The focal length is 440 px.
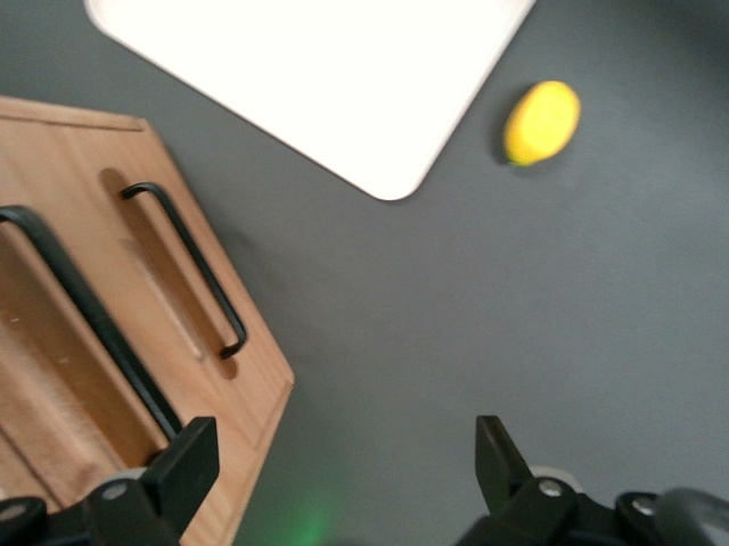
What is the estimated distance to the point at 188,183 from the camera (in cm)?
49.0

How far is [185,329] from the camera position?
1.202 feet

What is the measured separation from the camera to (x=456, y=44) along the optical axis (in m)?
0.435

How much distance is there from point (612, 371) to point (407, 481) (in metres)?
0.299

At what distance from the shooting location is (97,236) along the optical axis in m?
0.316

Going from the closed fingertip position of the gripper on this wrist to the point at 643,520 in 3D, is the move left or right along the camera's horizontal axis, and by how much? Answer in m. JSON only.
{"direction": "right", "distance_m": 0.063}

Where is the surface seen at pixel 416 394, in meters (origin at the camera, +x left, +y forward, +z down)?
(-0.058, 0.550, 0.151)

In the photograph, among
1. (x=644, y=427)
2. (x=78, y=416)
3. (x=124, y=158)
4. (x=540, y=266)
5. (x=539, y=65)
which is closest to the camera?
(x=78, y=416)

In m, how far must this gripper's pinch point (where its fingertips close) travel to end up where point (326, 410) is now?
0.428

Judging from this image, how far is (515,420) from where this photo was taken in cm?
55.4

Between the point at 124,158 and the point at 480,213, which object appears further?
the point at 480,213

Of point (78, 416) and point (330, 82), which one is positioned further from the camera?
point (330, 82)

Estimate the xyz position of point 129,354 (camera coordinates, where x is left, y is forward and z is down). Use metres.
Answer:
(0.136, 0.247, 0.046)

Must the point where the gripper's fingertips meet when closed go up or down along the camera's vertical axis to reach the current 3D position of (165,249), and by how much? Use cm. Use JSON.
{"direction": "up", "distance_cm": 7.5}

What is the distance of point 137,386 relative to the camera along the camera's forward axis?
0.247m

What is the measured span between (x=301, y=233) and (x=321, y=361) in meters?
0.161

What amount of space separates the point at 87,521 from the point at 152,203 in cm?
36.1

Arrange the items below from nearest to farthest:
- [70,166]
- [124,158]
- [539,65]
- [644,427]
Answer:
[70,166] → [124,158] → [539,65] → [644,427]

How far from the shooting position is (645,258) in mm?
489

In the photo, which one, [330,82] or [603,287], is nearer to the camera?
[330,82]

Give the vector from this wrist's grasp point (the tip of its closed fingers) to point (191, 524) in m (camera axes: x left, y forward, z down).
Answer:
(0.103, 0.122, 0.107)

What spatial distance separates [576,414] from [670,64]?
1.331 ft

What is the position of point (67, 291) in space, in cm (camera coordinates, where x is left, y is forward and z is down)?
(16.1, 23.2, 1.0)

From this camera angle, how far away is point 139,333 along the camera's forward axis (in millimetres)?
314

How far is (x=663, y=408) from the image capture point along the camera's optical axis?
0.541 m

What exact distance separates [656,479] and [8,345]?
2.296 feet

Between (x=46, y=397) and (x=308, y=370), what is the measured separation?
0.342 metres
